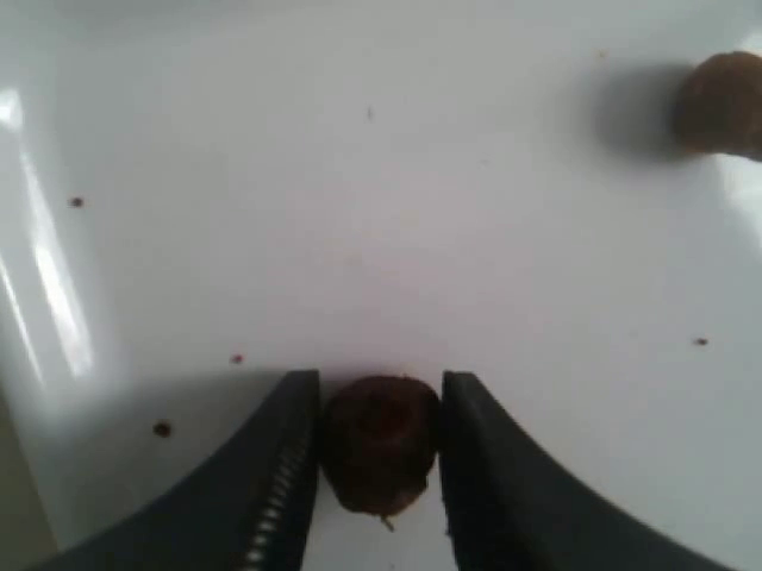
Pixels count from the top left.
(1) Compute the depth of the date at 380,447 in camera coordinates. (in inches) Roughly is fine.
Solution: 4 inches
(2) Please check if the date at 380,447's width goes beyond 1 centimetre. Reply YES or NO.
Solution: YES
